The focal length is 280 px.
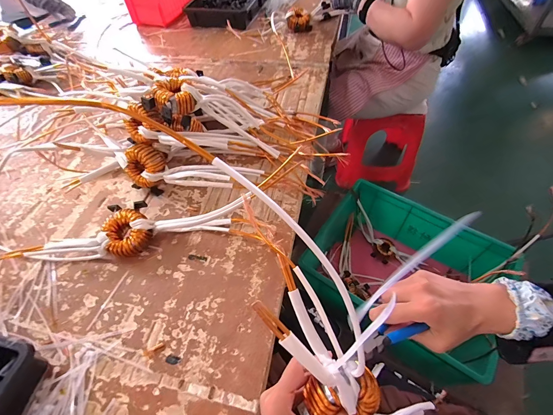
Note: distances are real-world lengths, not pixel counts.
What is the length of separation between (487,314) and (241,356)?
0.969ft

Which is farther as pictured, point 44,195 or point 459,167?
point 459,167

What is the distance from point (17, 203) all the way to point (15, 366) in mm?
369

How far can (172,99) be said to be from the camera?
49.9 cm

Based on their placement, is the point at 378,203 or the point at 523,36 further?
the point at 523,36

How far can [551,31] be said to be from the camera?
1921mm

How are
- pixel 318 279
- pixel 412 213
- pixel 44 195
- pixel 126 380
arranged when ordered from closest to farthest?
pixel 126 380
pixel 44 195
pixel 318 279
pixel 412 213

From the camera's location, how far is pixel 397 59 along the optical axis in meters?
0.943

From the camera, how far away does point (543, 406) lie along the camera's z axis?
0.785 m

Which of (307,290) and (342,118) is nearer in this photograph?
(307,290)

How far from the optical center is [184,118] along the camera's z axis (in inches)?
21.98

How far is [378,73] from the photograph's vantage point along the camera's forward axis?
3.251ft

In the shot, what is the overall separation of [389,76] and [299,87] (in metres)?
0.417

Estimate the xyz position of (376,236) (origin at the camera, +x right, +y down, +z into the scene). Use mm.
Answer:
(380, 112, 1077)

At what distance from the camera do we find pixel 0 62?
808mm

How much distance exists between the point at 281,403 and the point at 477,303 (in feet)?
0.753

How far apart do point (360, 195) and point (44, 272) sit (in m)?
0.900

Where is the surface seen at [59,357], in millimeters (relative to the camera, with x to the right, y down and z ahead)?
(-303, 210, 395)

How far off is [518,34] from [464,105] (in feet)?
3.622

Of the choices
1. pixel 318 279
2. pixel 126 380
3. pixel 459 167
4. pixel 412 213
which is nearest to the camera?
pixel 126 380

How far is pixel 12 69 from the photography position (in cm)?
79.6

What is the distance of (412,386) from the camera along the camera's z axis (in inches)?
19.05

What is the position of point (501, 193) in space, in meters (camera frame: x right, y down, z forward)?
(1.266, -0.078, 1.594)
